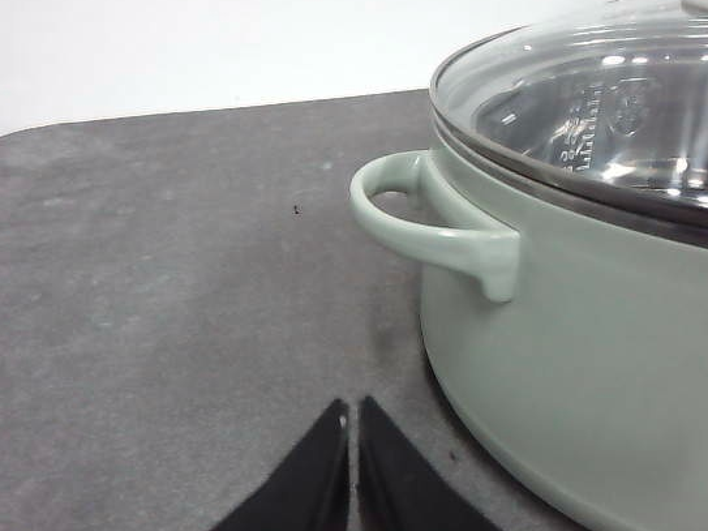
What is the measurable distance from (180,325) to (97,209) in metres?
0.200

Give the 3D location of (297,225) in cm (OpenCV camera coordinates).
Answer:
(-4.3, -3.1, 44.9)

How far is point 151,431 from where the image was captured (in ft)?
0.939

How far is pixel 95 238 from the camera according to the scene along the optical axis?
1.491 feet

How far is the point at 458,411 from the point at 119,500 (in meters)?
0.150

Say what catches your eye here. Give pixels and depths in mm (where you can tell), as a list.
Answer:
- glossy glass lid (618,105)
- steamer (605,338): 163 mm

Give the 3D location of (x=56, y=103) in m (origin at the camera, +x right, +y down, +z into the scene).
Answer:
(-0.339, -0.185, 0.686)

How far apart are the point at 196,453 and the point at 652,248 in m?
0.214

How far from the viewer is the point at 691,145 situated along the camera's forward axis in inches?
12.87

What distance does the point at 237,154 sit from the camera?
0.584 m

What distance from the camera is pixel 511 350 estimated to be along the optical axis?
0.195m

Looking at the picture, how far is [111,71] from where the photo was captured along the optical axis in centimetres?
67.4

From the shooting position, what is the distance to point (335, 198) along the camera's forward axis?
0.483 meters

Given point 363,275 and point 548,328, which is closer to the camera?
point 548,328

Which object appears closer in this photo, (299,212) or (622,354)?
(622,354)

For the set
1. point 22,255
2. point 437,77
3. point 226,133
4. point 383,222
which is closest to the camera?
point 383,222

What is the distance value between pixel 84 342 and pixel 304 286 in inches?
5.22

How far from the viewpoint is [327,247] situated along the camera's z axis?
41.7 cm
